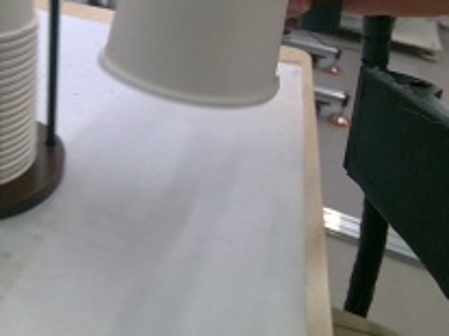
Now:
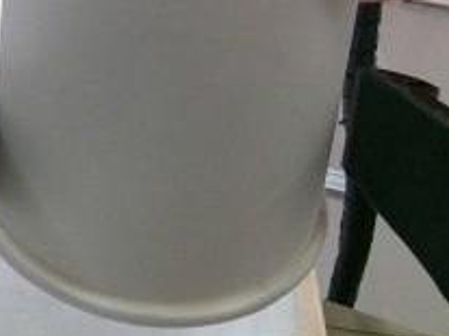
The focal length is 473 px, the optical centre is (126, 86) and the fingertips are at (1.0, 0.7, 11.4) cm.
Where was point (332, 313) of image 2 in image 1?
[345, 316]
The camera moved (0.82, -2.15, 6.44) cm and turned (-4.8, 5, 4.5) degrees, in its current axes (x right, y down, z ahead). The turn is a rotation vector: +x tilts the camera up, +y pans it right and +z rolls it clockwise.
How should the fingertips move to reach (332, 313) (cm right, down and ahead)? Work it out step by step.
In image 1: (345, 316)
Lens distortion: small
With the camera's turn undone = (345, 316) rotated by (4.8, -5, -4.5) degrees = (305, 247)
Shift in y = 247 - 313 = -66 px
Pixels from centre = 247 - 86 = 161 px
Depth = (focal length * move down - pixels from centre * move ahead) / shift = (473 * (-2.15) - 161 * 6.44) / (-66) = (-1016.95 - 1036.84) / (-66) = -2053.79 / (-66) = 31.1 cm
Right of the camera: about 13.8 cm
Down from the camera: about 15.1 cm
Offset = (right, down, depth) - fingertips = (13.8, 15.1, 31.1) - (1.0, 0.7, 11.4) = (12.8, 14.4, 19.7) cm
Is that point where the fingertips would close? no
